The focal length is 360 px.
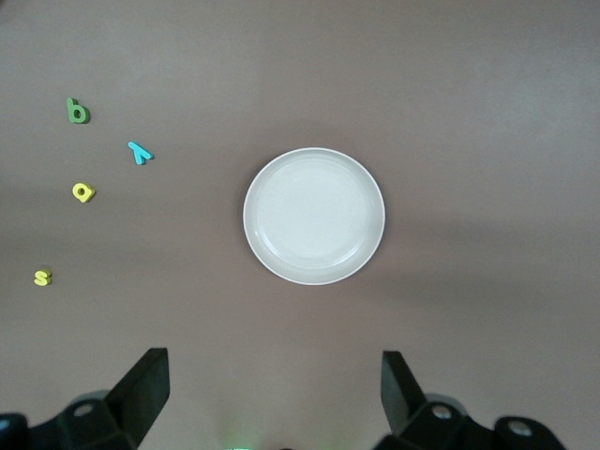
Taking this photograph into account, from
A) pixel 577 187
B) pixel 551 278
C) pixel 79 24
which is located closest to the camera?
pixel 79 24

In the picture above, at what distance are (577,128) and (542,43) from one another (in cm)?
12.4

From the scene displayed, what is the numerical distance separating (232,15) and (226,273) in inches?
14.14

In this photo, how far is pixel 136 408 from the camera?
121mm

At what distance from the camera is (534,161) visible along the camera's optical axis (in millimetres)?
500

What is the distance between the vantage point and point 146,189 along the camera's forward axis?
0.530m

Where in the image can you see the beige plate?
[315,216]

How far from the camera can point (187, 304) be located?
576 millimetres

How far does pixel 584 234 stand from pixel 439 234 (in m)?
0.211

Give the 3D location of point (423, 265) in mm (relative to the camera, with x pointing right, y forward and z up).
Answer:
(182, 545, -59)

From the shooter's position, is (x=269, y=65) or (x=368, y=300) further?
(x=368, y=300)

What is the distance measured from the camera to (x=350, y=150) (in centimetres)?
50.6

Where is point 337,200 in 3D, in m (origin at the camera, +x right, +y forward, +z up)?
(0.049, 0.520, 0.038)

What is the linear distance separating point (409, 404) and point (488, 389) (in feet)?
1.951

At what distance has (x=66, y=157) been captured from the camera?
0.522 metres

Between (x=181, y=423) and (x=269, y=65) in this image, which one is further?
(x=181, y=423)

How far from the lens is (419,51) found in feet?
1.541

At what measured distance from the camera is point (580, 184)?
0.506m
